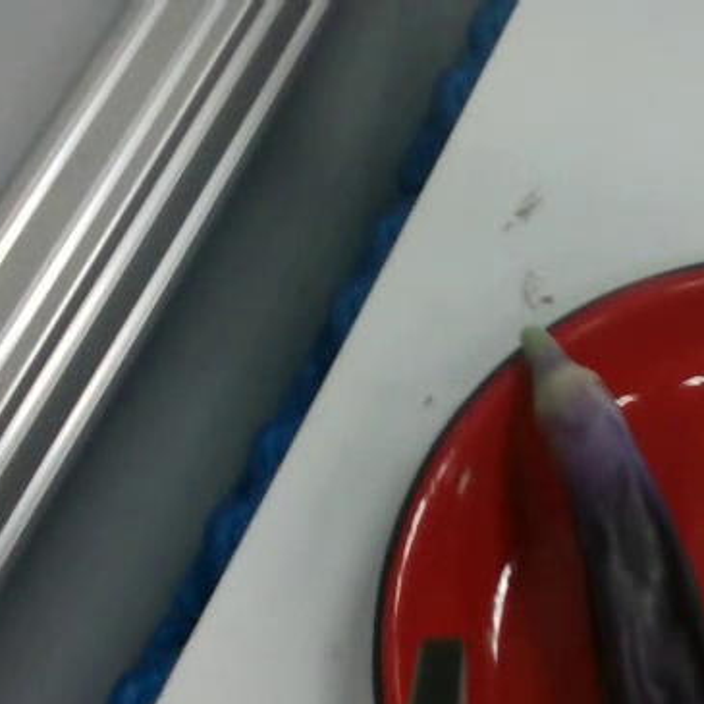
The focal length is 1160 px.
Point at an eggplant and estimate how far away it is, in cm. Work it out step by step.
Location: (639, 608)
Edge pixels: (591, 606), (693, 576)
Size in pixels = √((693 − 591)² + (606 − 576)²) = 106 px
Real size ≈ 2.9 cm
Distance = focal length × real size ÷ size in pixels = 1160 × 2.9 ÷ 106 = 31.7 cm
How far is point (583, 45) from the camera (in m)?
0.460
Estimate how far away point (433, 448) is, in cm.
36.2
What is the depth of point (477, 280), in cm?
42.2
